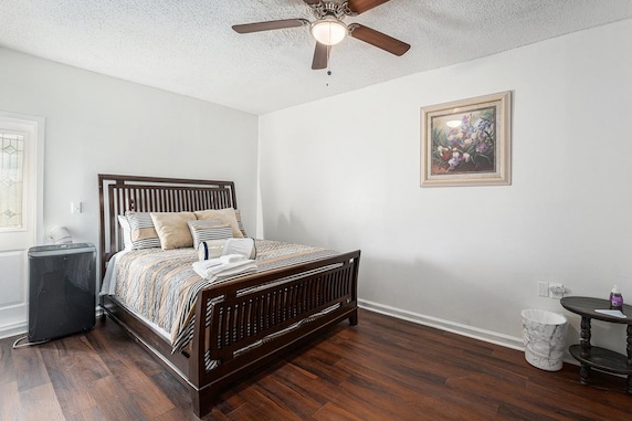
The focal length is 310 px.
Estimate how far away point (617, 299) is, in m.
2.082
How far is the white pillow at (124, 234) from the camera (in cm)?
315.0
